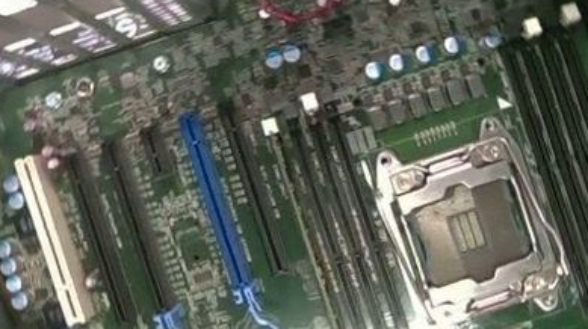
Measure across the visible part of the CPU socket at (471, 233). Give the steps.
Physical size ≈ 8.3 cm
Edge pixels: (442, 152), (499, 307)
Size in the image = sqrt((499 - 442)^2 + (307 - 152)^2) = 165 px
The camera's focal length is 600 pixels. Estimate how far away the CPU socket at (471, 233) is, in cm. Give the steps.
Depth = focal length * physical size / size in the image = 600 * 8.3 / 165 = 30.2 cm
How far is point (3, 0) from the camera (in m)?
0.200
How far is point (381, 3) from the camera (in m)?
0.303
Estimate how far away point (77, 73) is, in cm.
30.6
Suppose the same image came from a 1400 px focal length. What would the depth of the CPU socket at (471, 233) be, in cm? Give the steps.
Depth = focal length * physical size / size in the image = 1400 * 8.3 / 165 = 70.4 cm
